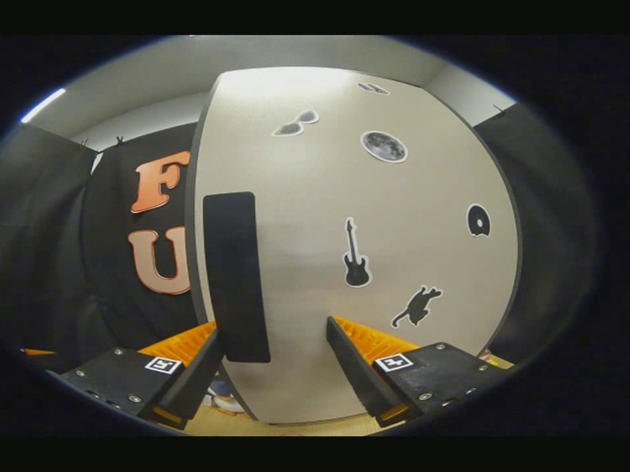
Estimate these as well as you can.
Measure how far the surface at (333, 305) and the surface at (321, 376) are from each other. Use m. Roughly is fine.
The distance of the surface at (333, 305) from the surface at (321, 376) is about 0.09 metres.
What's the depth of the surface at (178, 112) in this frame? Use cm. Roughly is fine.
The surface at (178, 112) appears at a camera distance of 88 centimetres.
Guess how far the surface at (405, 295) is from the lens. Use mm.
Measured from the camera, the surface at (405, 295) is 195 millimetres away.
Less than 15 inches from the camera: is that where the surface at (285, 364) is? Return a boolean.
True
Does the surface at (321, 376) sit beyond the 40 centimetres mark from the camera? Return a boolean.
False
